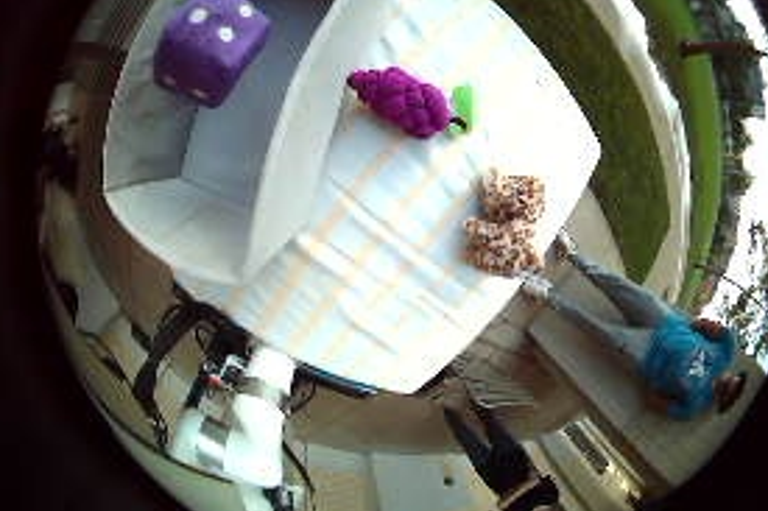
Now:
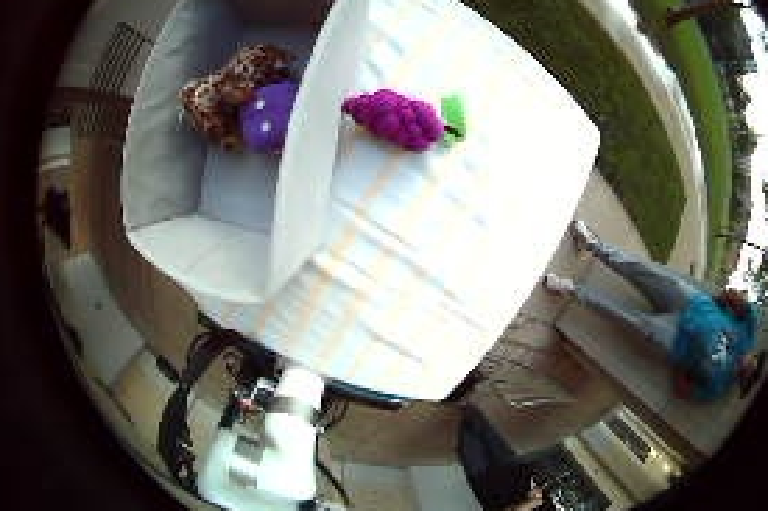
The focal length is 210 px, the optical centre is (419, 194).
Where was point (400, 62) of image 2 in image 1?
[415, 44]
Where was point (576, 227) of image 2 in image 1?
[560, 236]
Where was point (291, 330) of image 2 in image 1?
[266, 310]
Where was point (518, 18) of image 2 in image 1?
[534, 23]
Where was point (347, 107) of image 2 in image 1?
[353, 80]
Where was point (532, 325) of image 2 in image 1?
[505, 326]
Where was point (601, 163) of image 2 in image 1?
[594, 177]
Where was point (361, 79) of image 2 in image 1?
[372, 54]
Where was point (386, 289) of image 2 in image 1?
[369, 277]
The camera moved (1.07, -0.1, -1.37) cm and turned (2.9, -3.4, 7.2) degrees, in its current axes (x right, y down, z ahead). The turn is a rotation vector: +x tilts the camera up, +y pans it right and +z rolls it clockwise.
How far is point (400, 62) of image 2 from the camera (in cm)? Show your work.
In image 1: (415, 44)
Lens distortion: too large to triangulate
Depth by eye: about 28.2 cm
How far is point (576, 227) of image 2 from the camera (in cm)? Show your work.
In image 1: (560, 236)
Lens distortion: too large to triangulate
Depth by eye: about 122.8 cm
